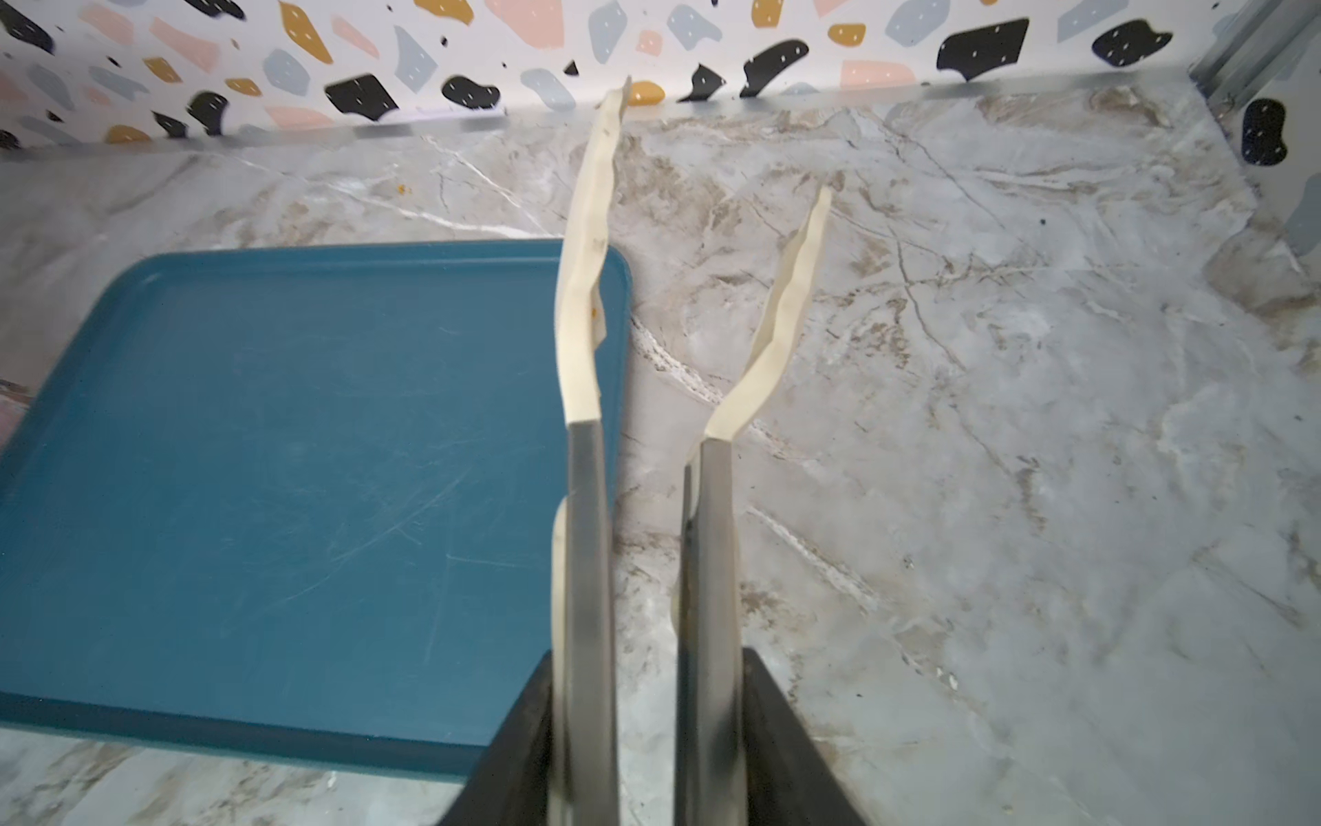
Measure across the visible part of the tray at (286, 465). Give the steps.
True size: about 29.4 cm
Edges: (283, 249), (283, 760)
Apparent size = 760 - 249 = 511 px
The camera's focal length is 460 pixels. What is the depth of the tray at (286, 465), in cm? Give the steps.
Distance from the camera = focal length * true size / apparent size = 460 * 29.4 / 511 = 26.5 cm
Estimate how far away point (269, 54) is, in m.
0.38
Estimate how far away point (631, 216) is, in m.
0.32
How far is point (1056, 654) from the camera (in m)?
0.20
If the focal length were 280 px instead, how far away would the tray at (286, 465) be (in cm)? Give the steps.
Distance from the camera = focal length * true size / apparent size = 280 * 29.4 / 511 = 16.1 cm
